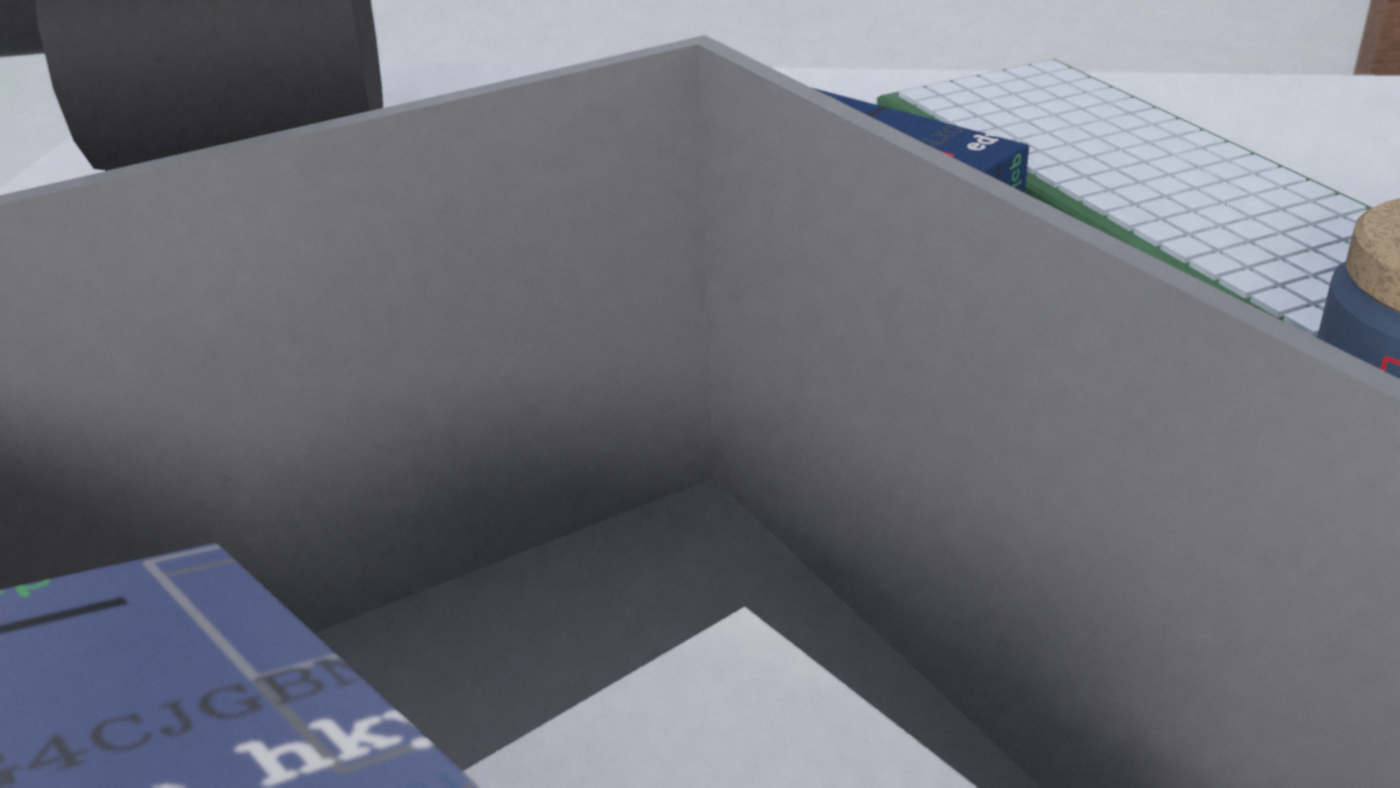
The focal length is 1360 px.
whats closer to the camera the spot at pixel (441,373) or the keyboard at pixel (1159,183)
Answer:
The spot at pixel (441,373)
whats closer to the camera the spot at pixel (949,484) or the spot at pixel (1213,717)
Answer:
The spot at pixel (1213,717)
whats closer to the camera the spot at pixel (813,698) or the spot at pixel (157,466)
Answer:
The spot at pixel (813,698)
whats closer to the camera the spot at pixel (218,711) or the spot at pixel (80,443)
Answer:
The spot at pixel (218,711)
